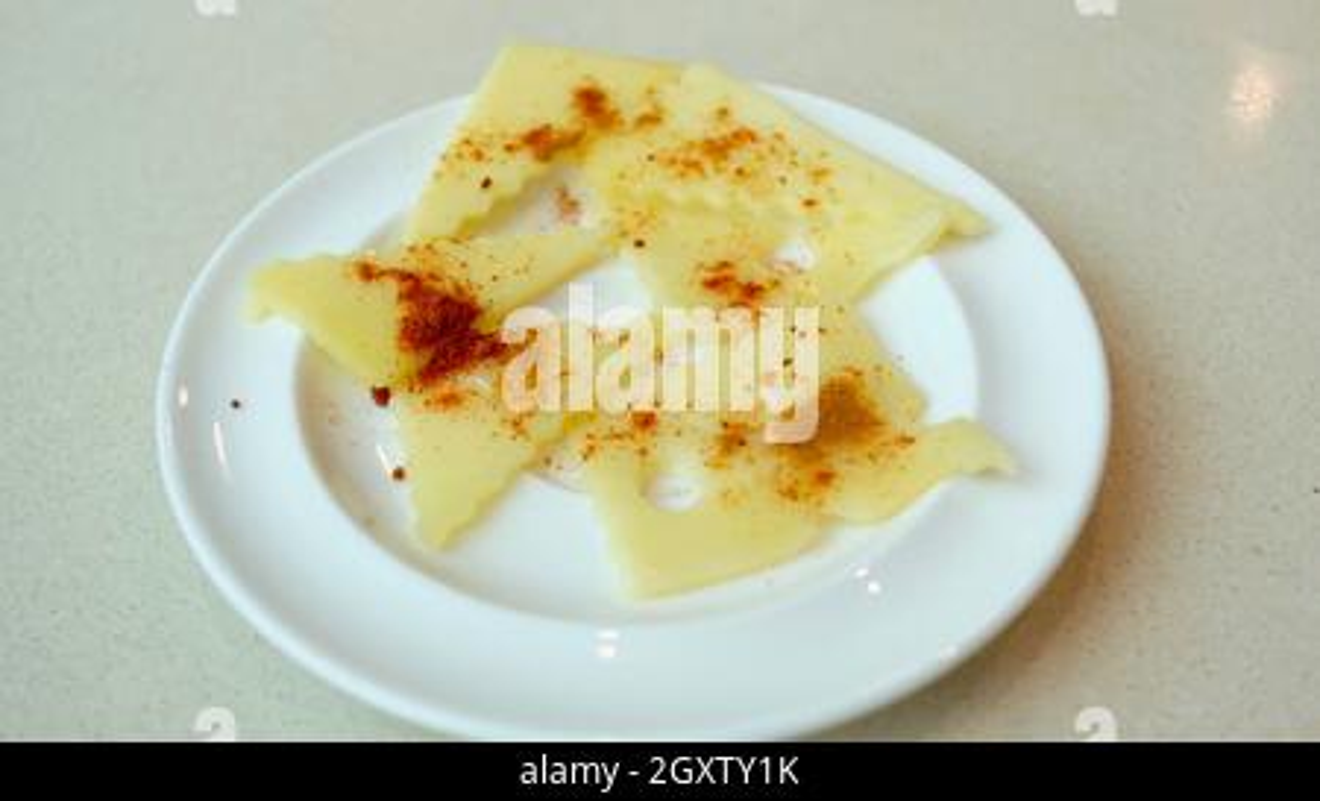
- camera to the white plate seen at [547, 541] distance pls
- 437 mm or so.
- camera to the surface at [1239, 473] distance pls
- 466 mm or so.
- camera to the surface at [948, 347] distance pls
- 467 mm or so.
